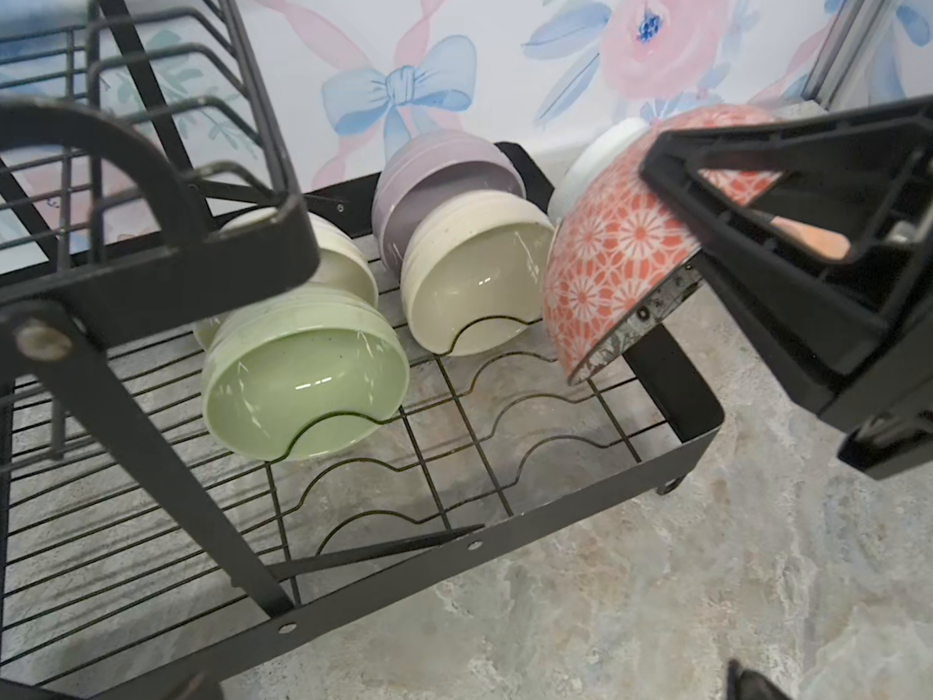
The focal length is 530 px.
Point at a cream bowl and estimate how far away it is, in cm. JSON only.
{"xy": [444, 293], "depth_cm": 37.2}
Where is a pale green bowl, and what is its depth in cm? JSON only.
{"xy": [267, 410], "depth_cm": 32.9}
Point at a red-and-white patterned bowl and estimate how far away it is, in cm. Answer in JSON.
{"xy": [622, 276], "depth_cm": 16.0}
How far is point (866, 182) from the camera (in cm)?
13.7
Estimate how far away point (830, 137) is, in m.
0.133
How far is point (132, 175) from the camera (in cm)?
8.8
